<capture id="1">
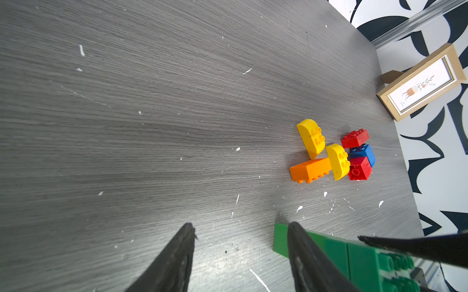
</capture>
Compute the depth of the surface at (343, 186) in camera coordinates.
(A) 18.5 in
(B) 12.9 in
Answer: (B) 12.9 in
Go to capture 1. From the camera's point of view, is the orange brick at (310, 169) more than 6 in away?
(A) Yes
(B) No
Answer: (A) Yes
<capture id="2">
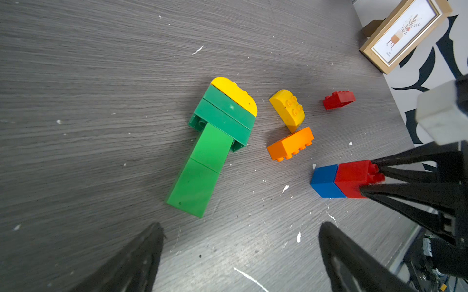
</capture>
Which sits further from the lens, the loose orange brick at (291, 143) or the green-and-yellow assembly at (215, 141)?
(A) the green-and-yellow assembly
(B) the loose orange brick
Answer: (B) the loose orange brick
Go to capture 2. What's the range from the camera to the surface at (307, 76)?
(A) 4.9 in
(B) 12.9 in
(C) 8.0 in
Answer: (B) 12.9 in
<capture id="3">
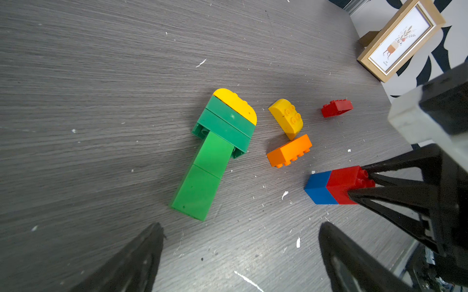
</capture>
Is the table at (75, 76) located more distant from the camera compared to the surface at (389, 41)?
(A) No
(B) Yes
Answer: (A) No
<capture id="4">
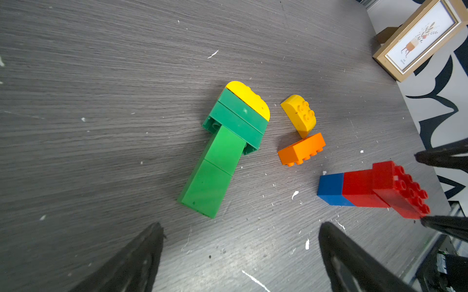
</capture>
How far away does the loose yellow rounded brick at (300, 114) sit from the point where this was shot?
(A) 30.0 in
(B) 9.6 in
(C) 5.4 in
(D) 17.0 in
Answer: (B) 9.6 in
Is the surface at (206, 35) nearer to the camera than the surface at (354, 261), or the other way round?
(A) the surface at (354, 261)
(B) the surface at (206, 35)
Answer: (A) the surface at (354, 261)
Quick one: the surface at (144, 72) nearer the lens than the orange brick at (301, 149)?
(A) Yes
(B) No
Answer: (A) Yes
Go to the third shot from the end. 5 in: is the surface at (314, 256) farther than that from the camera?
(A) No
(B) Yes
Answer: (B) Yes
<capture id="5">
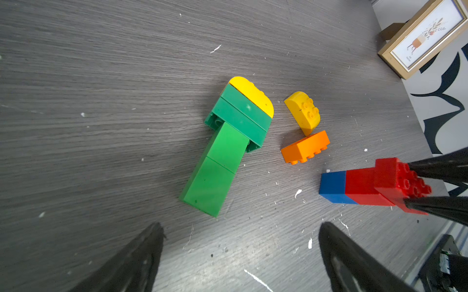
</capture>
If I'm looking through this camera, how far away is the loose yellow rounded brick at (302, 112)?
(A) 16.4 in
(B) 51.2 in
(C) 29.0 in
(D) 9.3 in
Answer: (D) 9.3 in
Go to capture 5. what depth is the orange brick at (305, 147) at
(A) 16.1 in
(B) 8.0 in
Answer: (B) 8.0 in
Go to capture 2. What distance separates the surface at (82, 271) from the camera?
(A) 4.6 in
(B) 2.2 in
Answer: (A) 4.6 in
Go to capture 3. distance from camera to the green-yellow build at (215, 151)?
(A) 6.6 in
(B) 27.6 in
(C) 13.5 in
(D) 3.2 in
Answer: (A) 6.6 in
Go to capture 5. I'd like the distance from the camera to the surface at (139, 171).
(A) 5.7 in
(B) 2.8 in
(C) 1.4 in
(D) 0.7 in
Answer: (A) 5.7 in
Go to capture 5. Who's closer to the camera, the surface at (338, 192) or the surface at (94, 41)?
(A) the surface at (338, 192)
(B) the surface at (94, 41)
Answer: (B) the surface at (94, 41)
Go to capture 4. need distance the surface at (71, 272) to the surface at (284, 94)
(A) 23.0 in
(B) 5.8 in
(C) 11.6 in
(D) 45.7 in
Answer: (C) 11.6 in
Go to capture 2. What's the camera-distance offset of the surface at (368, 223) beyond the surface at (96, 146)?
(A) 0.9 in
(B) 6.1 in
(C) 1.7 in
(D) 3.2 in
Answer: (B) 6.1 in
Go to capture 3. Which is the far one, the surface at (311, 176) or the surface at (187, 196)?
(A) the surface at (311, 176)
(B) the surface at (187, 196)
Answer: (A) the surface at (311, 176)
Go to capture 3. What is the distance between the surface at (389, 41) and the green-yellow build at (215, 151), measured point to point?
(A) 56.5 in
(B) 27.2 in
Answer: (B) 27.2 in
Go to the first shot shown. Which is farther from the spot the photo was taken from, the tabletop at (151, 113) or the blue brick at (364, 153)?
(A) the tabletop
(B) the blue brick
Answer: (B) the blue brick
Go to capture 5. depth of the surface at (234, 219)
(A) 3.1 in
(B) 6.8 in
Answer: (B) 6.8 in
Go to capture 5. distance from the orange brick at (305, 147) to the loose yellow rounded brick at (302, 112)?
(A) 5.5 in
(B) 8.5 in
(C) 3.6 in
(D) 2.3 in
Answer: (D) 2.3 in
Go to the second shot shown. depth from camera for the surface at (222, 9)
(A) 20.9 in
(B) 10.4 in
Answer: (B) 10.4 in
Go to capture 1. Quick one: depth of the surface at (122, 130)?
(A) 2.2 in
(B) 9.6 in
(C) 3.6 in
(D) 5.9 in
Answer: (D) 5.9 in
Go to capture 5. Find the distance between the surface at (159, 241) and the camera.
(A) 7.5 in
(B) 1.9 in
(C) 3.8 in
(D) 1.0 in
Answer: (C) 3.8 in
